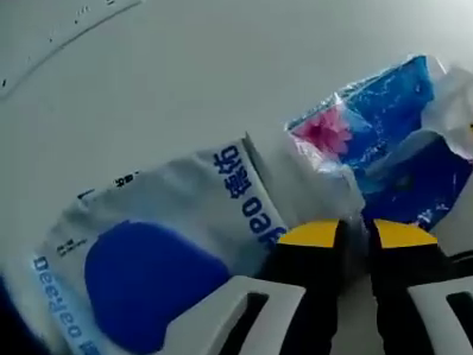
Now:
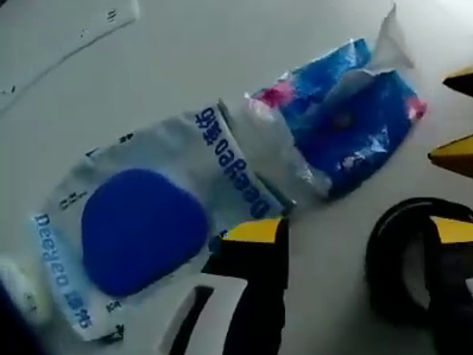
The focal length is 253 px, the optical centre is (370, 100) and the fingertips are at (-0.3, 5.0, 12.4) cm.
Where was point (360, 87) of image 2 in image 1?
[425, 144]
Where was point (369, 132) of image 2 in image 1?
[434, 194]
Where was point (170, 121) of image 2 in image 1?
[180, 162]
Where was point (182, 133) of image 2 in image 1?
[196, 176]
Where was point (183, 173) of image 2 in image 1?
[200, 230]
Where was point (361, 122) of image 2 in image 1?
[425, 182]
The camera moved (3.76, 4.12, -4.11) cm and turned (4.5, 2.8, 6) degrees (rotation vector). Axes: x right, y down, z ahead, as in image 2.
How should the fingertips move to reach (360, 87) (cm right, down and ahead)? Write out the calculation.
Same point in image 1: (425, 144)
Lens distortion: small
Without the rotation = (425, 144) rotated by (-4.5, -2.8, -6) degrees = (418, 159)
Shift in y = 159 - 87 = 72 px
Pixels from centre = 159 - 100 = 59 px
Depth = (focal length * move down - pixels from centre * move ahead) / shift = (253 * 4.12 - 59 * (-4.11)) / 72 = (1042.36 - (-242.49)) / 72 = 1284.85 / 72 = 17.8 cm
Right of the camera = (x - centre x) * depth / focal length = (360 - 370) * 17.8 / 253 = -0.7 cm
Down from the camera = (y - centre y) * depth / focal length = (87 - 100) * 17.8 / 253 = -0.9 cm
Offset = (right, down, depth) - fingertips = (-0.7, -0.9, 17.8) - (-0.3, 5.0, 12.4) = (-0.4, -5.9, 5.4) cm
Would the fingertips close on that exact spot? no
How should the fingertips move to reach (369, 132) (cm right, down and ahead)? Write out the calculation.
Same point in image 1: (434, 194)
Lens distortion: small
Without the rotation = (434, 194) rotated by (-4.5, -2.8, -6) degrees = (433, 209)
Shift in y = 209 - 132 = 77 px
Pixels from centre = 209 - 100 = 109 px
Depth = (focal length * move down - pixels from centre * move ahead) / shift = (253 * 4.12 - 109 * (-4.11)) / 77 = (1042.36 - (-447.99)) / 77 = 1490.35 / 77 = 19.4 cm
Right of the camera = (x - centre x) * depth / focal length = (369 - 370) * 19.4 / 253 = -0.1 cm
Down from the camera = (y - centre y) * depth / focal length = (132 - 100) * 19.4 / 253 = 2.5 cm
Offset = (right, down, depth) - fingertips = (-0.1, 2.5, 19.4) - (-0.3, 5.0, 12.4) = (0.2, -2.5, 7.0) cm
Would the fingertips close on that exact spot? no
